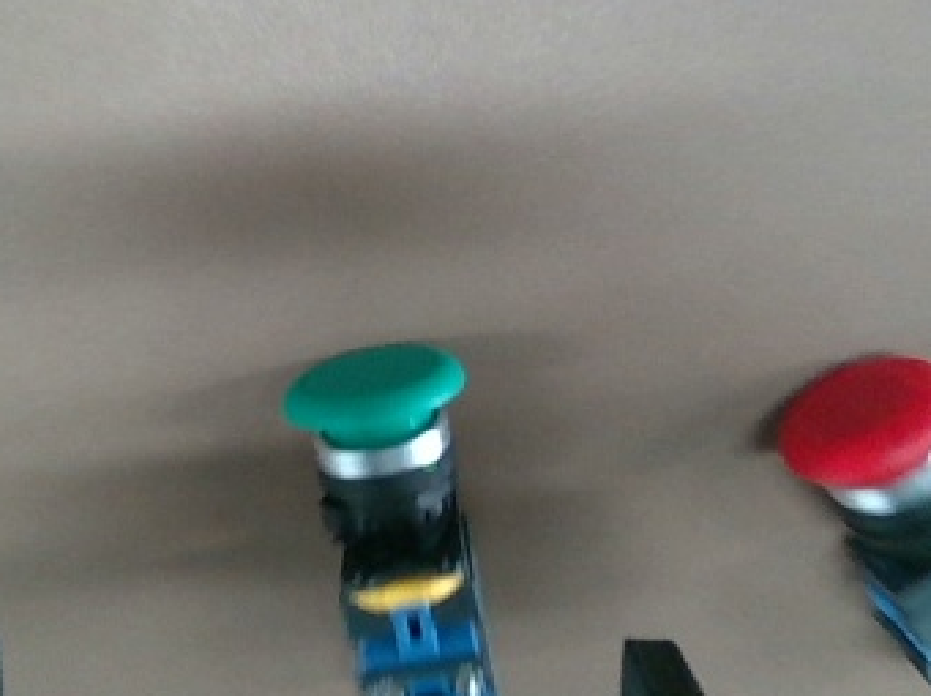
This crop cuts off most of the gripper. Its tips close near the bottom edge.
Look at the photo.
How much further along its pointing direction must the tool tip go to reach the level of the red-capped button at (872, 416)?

64 millimeters.

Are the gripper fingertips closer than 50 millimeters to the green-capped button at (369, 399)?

No.

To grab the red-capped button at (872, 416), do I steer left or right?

Right.

